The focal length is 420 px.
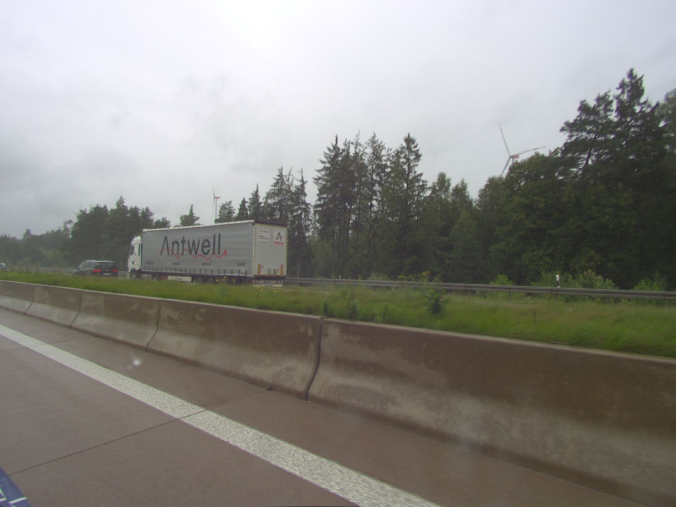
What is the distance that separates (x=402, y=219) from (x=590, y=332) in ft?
168

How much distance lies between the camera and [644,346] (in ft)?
9.62

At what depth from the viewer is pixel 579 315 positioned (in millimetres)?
3822

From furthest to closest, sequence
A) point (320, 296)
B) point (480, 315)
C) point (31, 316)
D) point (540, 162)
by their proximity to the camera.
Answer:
1. point (540, 162)
2. point (31, 316)
3. point (320, 296)
4. point (480, 315)

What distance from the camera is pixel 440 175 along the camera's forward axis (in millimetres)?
72805

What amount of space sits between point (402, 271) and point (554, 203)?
59.9 ft

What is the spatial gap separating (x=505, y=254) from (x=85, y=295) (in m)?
49.8

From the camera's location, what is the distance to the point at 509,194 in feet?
179

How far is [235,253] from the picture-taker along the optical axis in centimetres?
2447

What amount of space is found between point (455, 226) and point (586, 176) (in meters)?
23.2

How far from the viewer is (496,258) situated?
51725 millimetres

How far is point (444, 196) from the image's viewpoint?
69154 mm

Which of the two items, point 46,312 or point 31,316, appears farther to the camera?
point 31,316

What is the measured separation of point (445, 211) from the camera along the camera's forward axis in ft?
230

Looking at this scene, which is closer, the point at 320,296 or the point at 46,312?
the point at 320,296

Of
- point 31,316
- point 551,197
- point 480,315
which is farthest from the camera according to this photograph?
point 551,197

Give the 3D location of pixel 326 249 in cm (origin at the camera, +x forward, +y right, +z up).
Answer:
(2368, -67, 22)

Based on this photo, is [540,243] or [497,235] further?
[497,235]

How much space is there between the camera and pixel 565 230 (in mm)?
45488

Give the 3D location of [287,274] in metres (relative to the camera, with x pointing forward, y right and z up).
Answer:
(22.43, -2.71, -1.09)

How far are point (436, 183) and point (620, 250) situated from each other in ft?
109

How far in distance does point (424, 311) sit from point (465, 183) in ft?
232

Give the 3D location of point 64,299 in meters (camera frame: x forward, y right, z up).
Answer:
(9.60, -6.42, -1.05)
